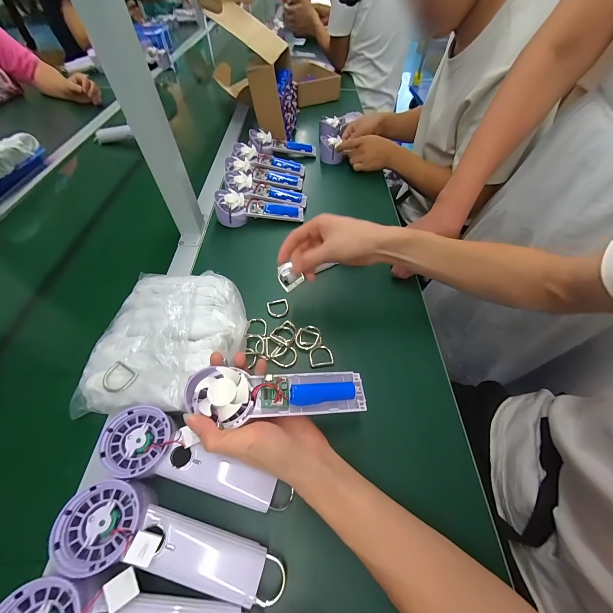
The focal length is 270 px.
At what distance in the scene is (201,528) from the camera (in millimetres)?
246

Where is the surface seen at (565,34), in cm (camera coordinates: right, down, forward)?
(31.9, -33.5, 33.1)

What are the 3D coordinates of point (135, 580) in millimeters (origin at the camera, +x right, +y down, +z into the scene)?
(-141, 224, 221)

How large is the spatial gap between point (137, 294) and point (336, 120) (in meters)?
0.711

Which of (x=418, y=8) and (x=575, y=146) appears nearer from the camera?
(x=575, y=146)

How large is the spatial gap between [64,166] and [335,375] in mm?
959

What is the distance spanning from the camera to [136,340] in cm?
33.9

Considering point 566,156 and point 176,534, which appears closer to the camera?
point 176,534

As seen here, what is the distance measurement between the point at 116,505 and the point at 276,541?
157 mm

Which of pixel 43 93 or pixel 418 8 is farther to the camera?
pixel 43 93

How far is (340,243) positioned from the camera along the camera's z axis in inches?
13.08

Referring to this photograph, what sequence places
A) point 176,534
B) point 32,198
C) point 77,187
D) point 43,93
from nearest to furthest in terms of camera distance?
point 176,534, point 32,198, point 77,187, point 43,93

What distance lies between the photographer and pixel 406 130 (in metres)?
0.777

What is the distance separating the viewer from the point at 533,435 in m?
0.383

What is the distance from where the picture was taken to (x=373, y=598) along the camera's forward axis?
0.834 feet

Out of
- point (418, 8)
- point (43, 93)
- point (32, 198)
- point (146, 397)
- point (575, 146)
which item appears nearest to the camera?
point (146, 397)

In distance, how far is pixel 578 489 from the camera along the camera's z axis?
0.933 feet

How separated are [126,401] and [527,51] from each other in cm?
65.0

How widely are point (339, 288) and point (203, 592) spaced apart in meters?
0.393

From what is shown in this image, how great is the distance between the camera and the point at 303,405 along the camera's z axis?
267 millimetres

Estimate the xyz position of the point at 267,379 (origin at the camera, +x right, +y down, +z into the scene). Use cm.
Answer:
(-4.0, 7.5, 27.7)

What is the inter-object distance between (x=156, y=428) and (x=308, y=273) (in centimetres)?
24.4

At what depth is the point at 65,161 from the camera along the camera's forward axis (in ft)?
2.438
